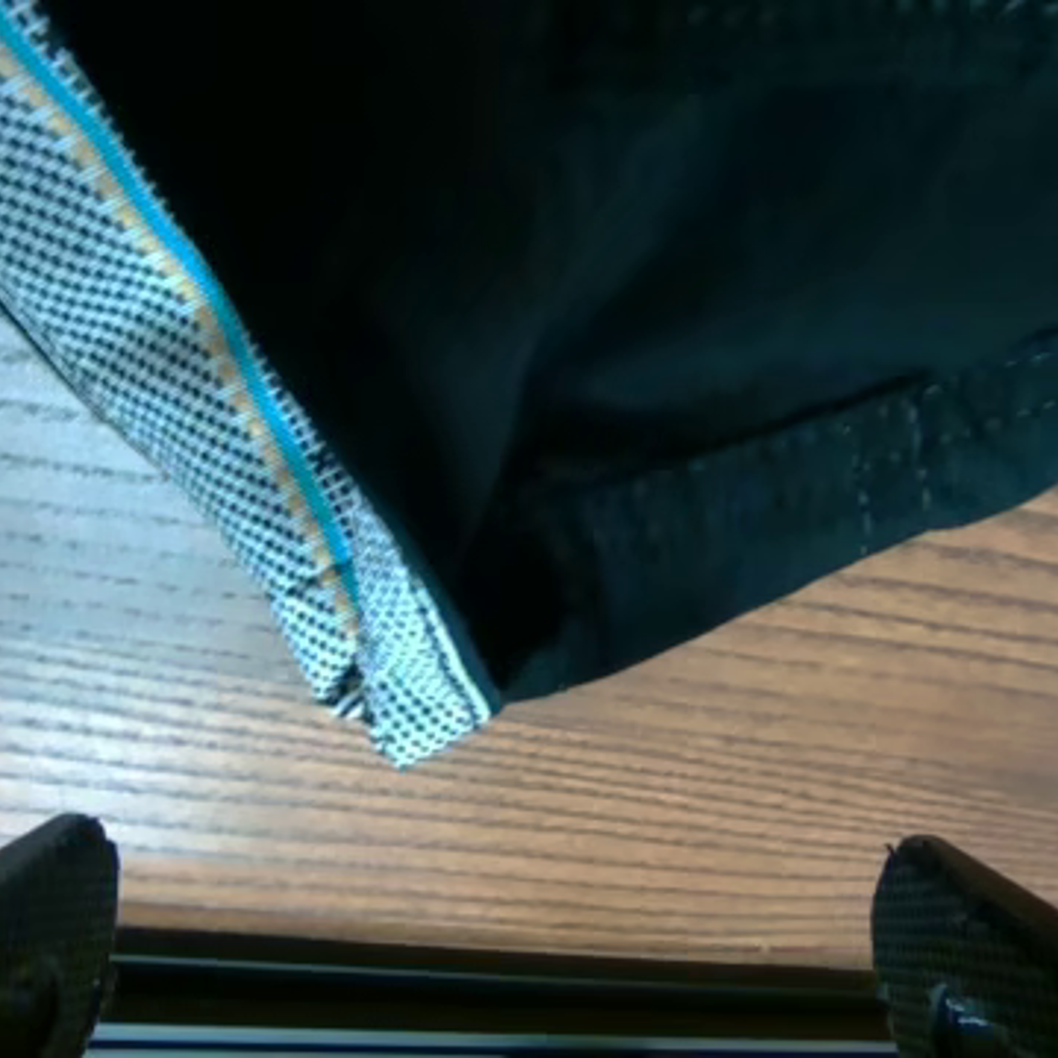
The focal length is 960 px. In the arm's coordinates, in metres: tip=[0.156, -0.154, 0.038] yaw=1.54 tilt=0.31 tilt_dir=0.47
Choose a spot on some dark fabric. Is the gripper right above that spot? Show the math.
Dark fabric: at (718, 280)
Spot straight below the gripper: (446, 560)
Error right in the image ≈ 0.035 m
Error up in the image ≈ 0.035 m
Image right, in the arm's axes = (cos(yaw), sin(yaw)) = (cos(1.54), sin(1.54)) = (0.031, 1.000)
Image up, in the arm's axes = (-sin(yaw), cos(yaw)) = (-1.000, 0.031)
Move = error right * image right + error up * image up = 0.035 * (0.031, 1.000) + 0.035 * (-1.000, 0.031) = (-0.034, 0.036) m
Goal = tip + move = (0.156, -0.154) + (-0.034, 0.036) = (0.122, -0.118) m
Distance to move = sqrt((-0.034)^2 + 0.036^2) = 0.050 m
Lined up (within 0.02 m)? 0.050 >= 0.02, so no
